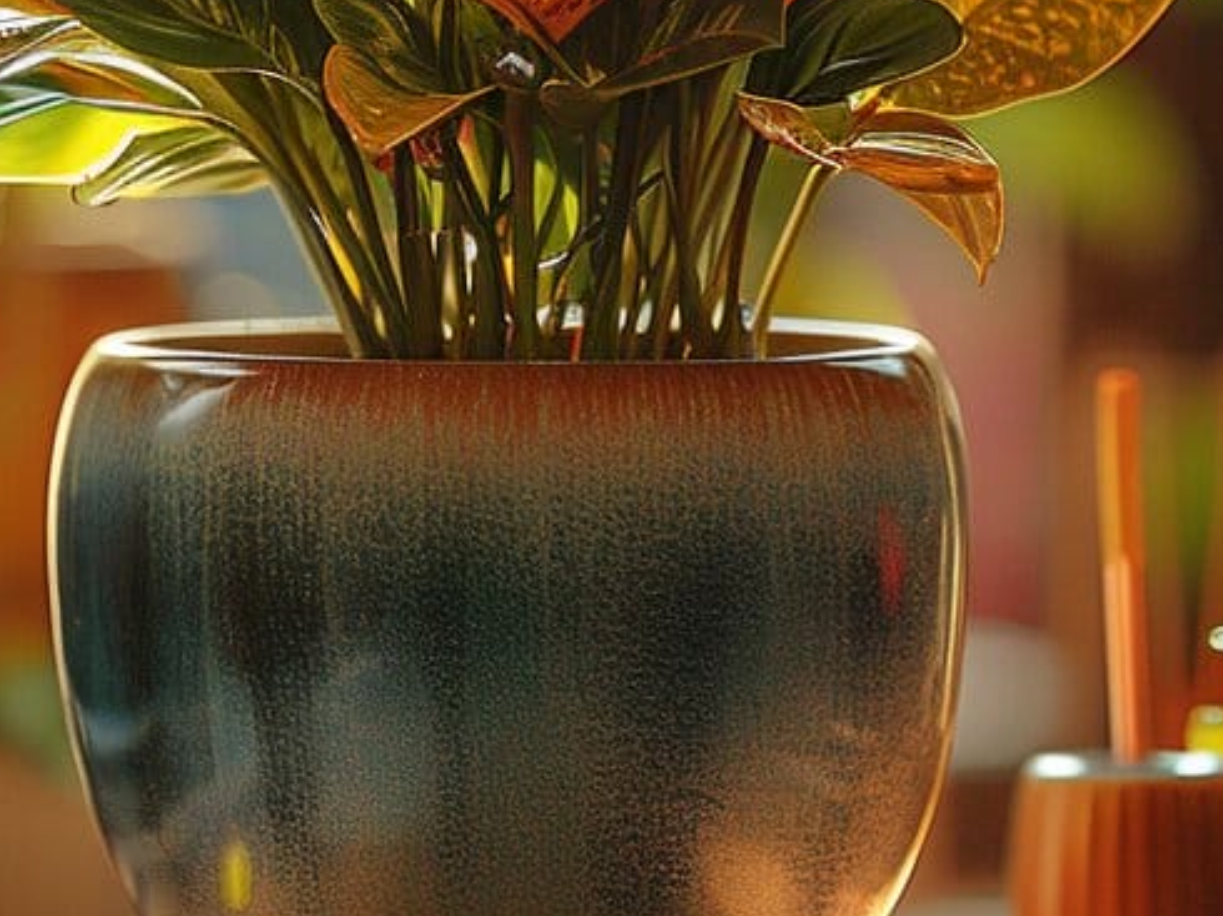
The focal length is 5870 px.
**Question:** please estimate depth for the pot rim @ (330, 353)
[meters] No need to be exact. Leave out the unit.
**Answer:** 1.29

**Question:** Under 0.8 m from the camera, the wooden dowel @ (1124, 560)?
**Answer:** nope

